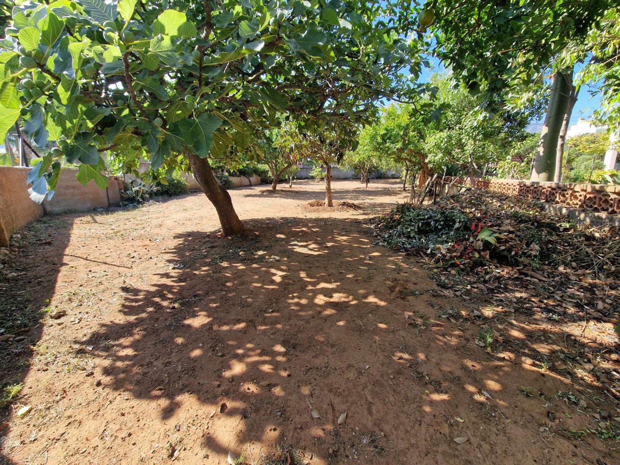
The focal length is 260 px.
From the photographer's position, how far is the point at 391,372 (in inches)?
91.6

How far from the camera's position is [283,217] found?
920 centimetres

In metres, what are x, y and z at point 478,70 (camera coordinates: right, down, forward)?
(1.96, -1.89, 3.03)

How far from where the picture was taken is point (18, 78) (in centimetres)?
149

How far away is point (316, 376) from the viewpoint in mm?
2312

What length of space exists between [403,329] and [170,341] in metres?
2.54

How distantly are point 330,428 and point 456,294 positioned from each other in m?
2.65

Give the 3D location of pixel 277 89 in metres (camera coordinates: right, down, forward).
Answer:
(-0.47, -2.04, 3.71)

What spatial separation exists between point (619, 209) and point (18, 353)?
8231 millimetres

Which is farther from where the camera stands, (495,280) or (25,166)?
(25,166)

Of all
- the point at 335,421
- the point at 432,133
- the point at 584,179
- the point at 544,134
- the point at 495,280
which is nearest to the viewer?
the point at 335,421

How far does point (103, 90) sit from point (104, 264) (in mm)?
3995

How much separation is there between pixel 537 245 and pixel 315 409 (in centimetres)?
467

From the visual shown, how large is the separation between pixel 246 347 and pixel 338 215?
24.0ft

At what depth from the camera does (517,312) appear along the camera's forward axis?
3213 millimetres

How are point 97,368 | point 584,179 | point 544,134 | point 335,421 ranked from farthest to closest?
1. point 584,179
2. point 544,134
3. point 97,368
4. point 335,421

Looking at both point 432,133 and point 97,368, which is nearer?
point 97,368

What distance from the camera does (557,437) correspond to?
1.76 metres

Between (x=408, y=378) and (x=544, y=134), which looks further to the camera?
(x=544, y=134)

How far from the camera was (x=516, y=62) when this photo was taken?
139 inches

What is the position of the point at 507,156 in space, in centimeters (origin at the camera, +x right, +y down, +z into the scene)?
(884, -338, 1163)

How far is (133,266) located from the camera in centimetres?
480

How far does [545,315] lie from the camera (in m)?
3.14
